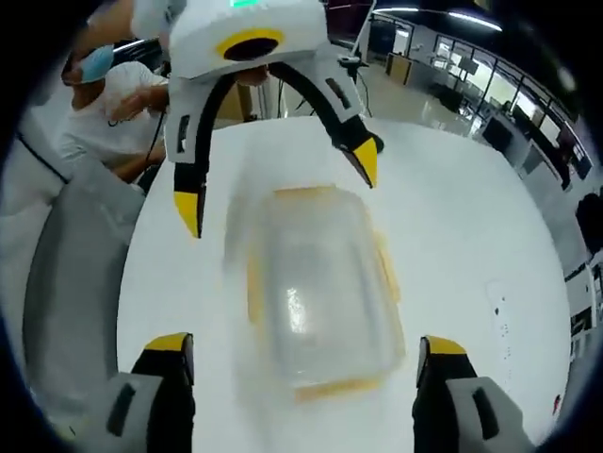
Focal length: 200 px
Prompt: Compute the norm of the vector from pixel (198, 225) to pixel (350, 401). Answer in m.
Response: roughly 0.233 m

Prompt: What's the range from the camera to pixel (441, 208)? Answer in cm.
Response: roughly 27.9 cm

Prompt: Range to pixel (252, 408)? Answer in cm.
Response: roughly 15.2 cm

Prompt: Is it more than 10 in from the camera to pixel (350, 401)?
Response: nope

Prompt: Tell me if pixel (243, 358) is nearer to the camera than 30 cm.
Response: yep

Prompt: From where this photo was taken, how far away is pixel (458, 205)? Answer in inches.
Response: roughly 11.2 in

